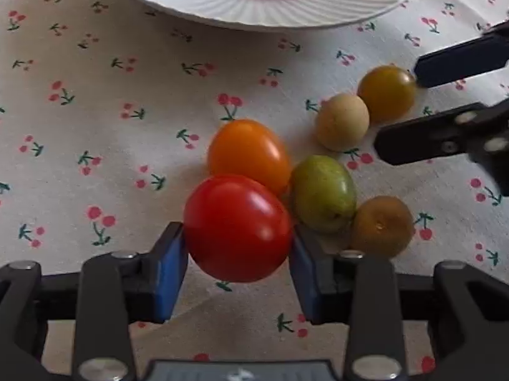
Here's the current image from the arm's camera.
Who is nearer to the camera, the brown fruit or the red tomato? The red tomato.
Jaw opening for the red tomato? Approx. 0.033 m.
